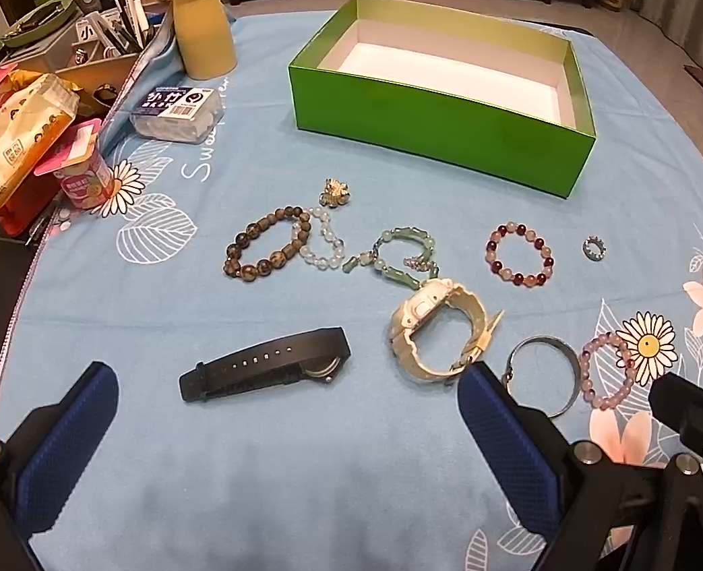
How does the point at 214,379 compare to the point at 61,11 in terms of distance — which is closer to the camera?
the point at 214,379

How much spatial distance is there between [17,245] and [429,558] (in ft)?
1.44

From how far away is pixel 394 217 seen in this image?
0.33 m

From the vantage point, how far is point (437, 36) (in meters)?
0.43

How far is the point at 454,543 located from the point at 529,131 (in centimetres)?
30.2

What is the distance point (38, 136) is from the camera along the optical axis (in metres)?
0.26

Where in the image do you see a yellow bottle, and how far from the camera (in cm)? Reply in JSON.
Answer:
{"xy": [205, 28], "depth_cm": 39.2}

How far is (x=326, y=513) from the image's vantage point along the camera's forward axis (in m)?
0.22

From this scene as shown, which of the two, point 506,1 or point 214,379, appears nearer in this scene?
point 214,379

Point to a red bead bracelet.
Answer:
[519,254]

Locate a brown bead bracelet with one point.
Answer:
[266,243]

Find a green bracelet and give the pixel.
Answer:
(398, 257)

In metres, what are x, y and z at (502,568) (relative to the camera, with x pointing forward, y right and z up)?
(0.197, 0.099, -0.172)

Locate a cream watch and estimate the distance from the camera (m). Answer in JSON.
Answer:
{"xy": [438, 328], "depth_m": 0.281}

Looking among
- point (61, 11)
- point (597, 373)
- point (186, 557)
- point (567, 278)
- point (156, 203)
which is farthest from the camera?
point (61, 11)

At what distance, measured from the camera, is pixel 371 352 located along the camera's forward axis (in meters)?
0.27

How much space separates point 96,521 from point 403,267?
11.07 inches

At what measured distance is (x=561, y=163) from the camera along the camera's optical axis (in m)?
0.32

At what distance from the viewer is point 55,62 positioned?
36.9cm

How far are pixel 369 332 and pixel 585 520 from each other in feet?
0.74

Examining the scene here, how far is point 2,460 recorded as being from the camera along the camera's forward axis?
0.05m

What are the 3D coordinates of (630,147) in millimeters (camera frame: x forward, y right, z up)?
(390, 340, 148)

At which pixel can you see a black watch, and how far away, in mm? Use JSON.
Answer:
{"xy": [266, 365], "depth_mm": 238}
